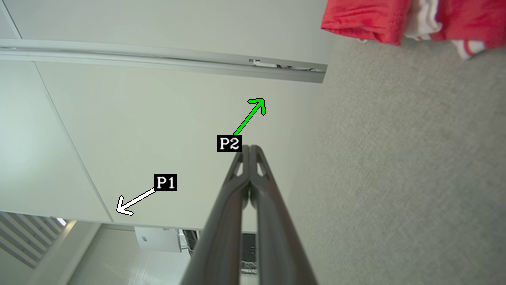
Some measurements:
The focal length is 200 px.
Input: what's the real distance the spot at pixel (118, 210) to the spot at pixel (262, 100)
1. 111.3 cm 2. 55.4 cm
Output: 1. 111.3 cm
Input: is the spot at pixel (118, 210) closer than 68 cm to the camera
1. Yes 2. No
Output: 2. No
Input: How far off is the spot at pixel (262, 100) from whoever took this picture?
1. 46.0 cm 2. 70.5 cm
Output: 2. 70.5 cm
